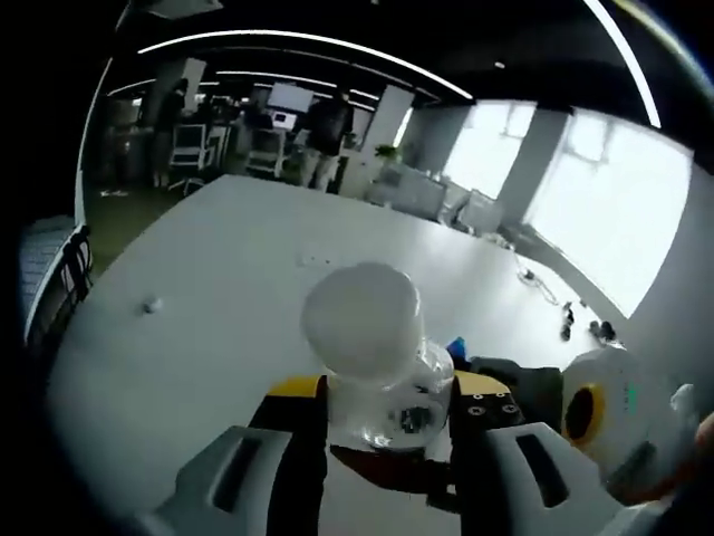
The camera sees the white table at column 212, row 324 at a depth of 28.9 cm.
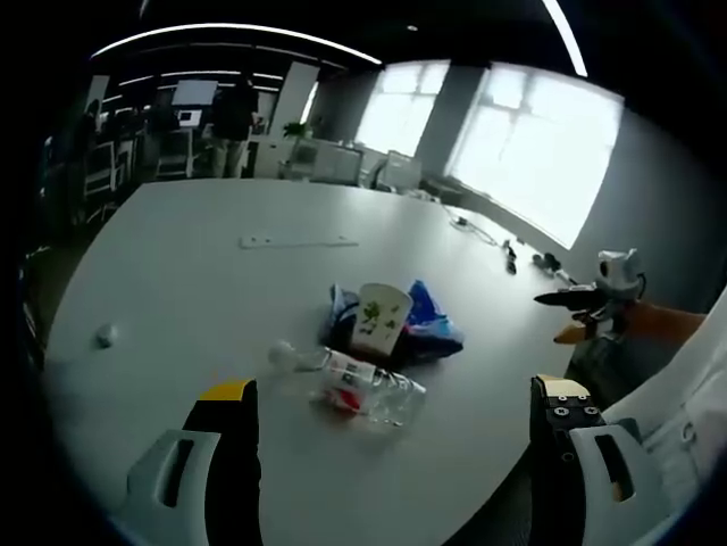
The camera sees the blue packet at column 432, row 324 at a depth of 34.0 cm.
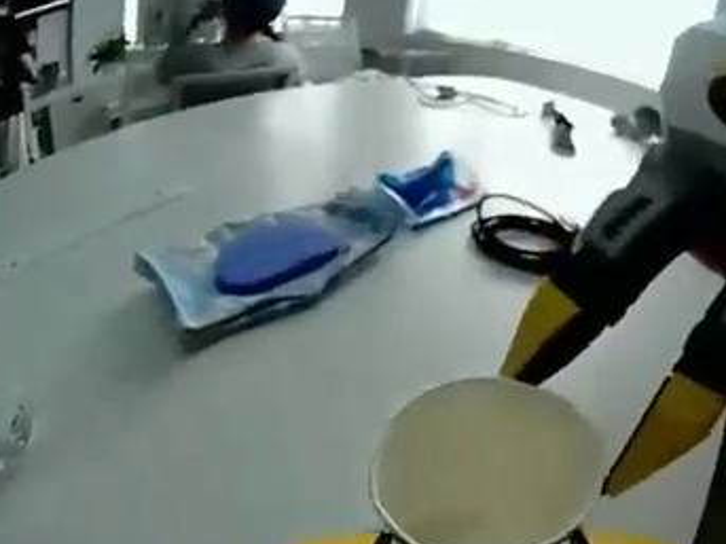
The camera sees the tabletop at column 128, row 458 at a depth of 20.9 cm.
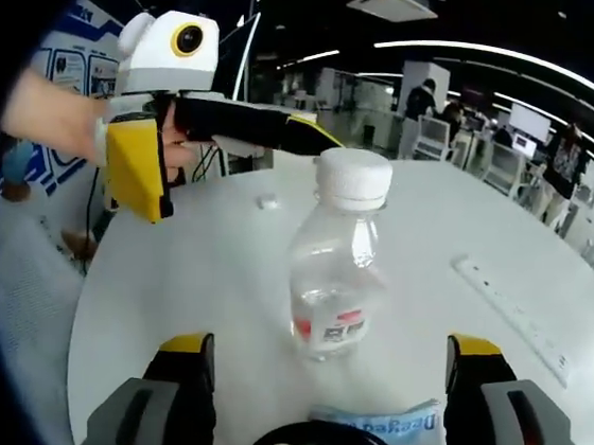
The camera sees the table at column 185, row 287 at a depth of 24.7 cm.
